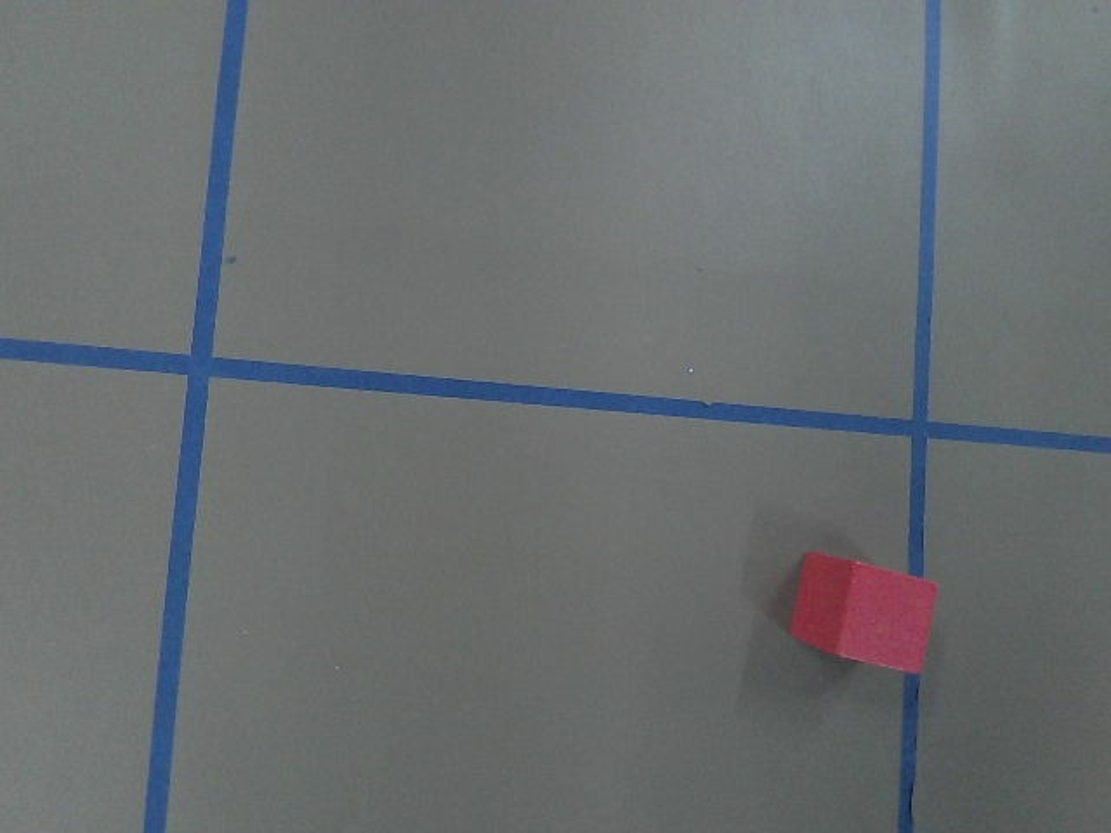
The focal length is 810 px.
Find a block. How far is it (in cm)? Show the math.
Location: (861, 611)
Opposite edges: (853, 657), (874, 566)
Size in the image = √((874 − 853)² + (657 − 566)²) = 93 px
Physical size ≈ 4.8 cm
Distance = focal length × physical size / size in the image = 810 × 4.8 / 93 = 41.8 cm
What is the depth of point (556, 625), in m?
0.430
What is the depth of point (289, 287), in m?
0.413
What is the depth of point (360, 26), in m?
0.427
